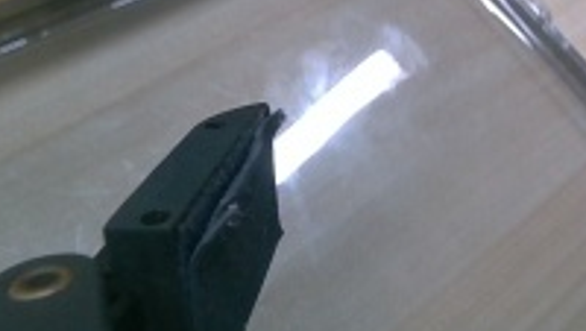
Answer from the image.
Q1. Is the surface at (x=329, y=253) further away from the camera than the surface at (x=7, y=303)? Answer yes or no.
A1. yes

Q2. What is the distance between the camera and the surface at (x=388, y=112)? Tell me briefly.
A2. I'd say 0.173 meters.

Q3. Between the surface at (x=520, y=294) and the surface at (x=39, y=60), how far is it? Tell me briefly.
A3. The distance is about 0.132 meters.

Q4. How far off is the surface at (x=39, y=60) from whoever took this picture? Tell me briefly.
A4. Looks like 0.166 meters.

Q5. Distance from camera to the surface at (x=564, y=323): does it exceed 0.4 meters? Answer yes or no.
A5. no

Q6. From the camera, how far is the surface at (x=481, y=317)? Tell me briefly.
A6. 0.155 meters from the camera.

